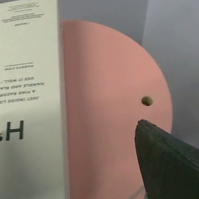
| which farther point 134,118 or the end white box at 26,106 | point 134,118 |
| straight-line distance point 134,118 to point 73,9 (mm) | 342 |
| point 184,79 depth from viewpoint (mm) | 470 |
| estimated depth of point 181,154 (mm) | 99 |
